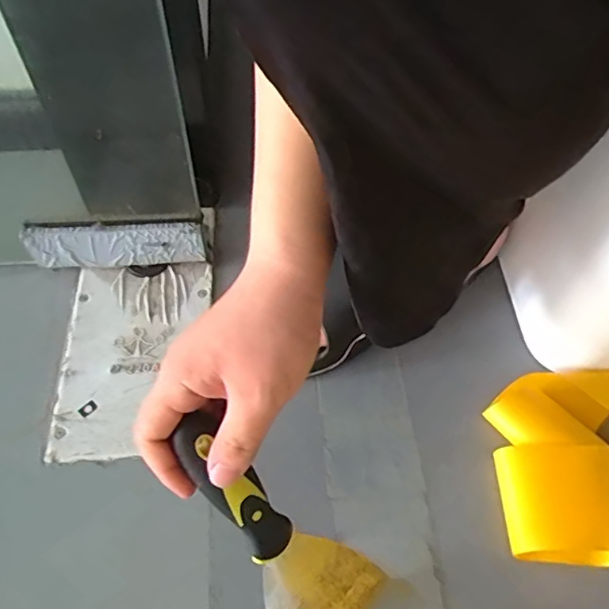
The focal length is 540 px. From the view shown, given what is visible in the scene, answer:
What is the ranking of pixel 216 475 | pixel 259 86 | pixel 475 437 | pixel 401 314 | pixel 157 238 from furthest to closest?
pixel 157 238, pixel 475 437, pixel 401 314, pixel 259 86, pixel 216 475

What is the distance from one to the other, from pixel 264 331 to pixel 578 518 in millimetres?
292

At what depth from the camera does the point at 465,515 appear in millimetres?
412

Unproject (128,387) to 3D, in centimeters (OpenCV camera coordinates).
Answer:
(-15.1, 7.1, 46.1)

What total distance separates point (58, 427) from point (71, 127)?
0.854ft

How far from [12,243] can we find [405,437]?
58.7cm

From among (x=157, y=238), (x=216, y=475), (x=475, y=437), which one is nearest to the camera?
(x=216, y=475)

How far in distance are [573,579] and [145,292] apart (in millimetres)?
423

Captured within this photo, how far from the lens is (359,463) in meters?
0.437

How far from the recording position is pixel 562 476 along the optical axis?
414 millimetres

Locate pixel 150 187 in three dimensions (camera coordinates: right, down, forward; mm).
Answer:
(-159, -121, 555)

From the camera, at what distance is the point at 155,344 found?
1.577 ft

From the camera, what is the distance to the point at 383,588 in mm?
384

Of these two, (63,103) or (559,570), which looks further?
(63,103)

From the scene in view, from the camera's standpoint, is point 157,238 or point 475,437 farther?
point 157,238

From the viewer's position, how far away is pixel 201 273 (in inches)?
20.79

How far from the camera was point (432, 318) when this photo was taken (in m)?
0.403

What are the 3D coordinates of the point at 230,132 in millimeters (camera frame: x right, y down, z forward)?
(-76, -177, 554)

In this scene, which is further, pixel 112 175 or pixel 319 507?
pixel 112 175

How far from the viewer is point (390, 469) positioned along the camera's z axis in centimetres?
43.0

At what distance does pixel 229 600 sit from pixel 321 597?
6.5 centimetres

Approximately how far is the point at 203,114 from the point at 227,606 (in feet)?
1.313

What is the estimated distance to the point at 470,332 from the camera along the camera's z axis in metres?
0.511
